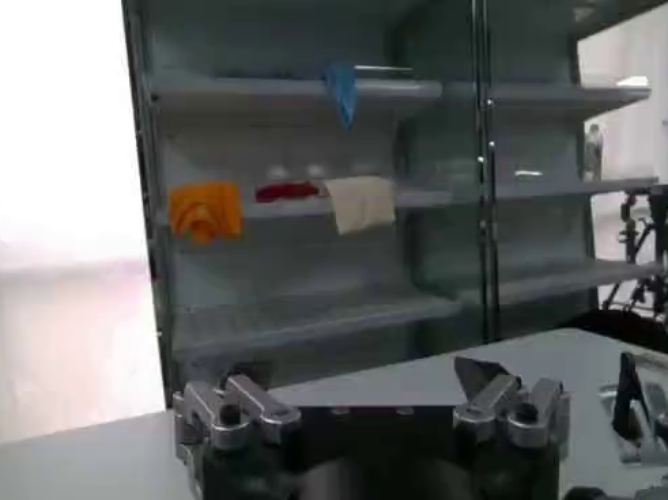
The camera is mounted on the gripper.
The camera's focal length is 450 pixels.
Input: which is deeper the point at <299, 95> or the point at <91, 53>
Format: JSON
Output: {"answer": "point at <91, 53>"}
Input: which is deeper the point at <396, 161> or the point at <423, 60>
Format: JSON
Output: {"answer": "point at <396, 161>"}
Input: which is deeper the point at <514, 343> or the point at <406, 325>
Format: JSON
Output: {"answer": "point at <406, 325>"}
Input: What distance separates the point at <121, 465> from the camera (feet)? Round it. Format: JSON
Output: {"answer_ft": 2}
